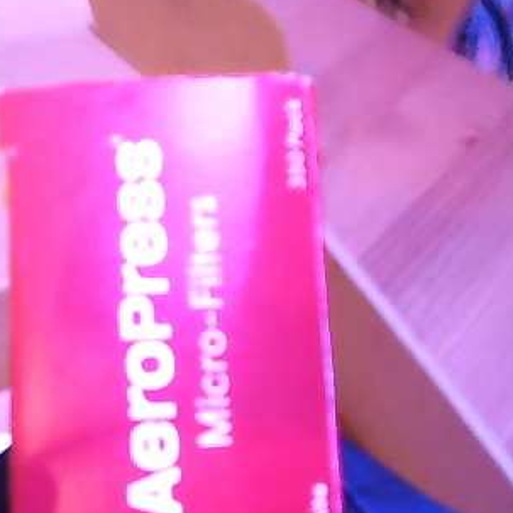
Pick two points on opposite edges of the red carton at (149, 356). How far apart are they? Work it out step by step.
True size ≈ 3.4 cm
Edges: (12, 361), (328, 351)
Apparent size = sqrt((328 - 12)^2 + (361 - 351)^2) = 316 px
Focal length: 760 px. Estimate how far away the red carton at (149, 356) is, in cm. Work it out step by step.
Depth = focal length * true size / apparent size = 760 * 3.4 / 316 = 8.2 cm
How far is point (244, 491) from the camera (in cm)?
8.0
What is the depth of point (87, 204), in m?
0.082
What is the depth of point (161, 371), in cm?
8.0
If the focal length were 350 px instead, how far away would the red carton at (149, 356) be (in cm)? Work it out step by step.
Depth = focal length * true size / apparent size = 350 * 3.4 / 316 = 3.8 cm
